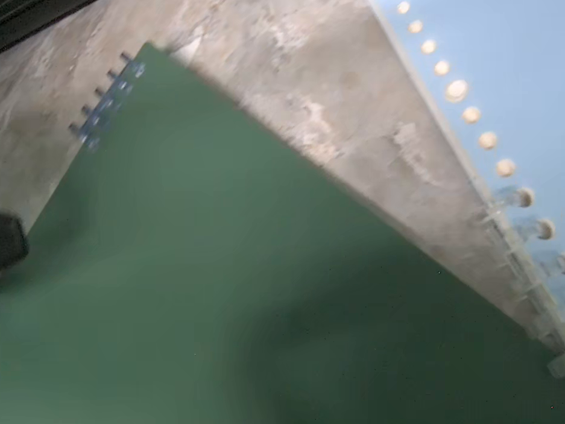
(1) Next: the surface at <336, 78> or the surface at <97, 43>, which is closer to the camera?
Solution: The surface at <336, 78>.
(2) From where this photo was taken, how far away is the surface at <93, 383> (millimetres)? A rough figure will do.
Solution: 164 millimetres.
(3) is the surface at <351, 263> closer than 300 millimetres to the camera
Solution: Yes.
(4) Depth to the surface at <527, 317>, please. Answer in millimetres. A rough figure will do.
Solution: 101 millimetres.
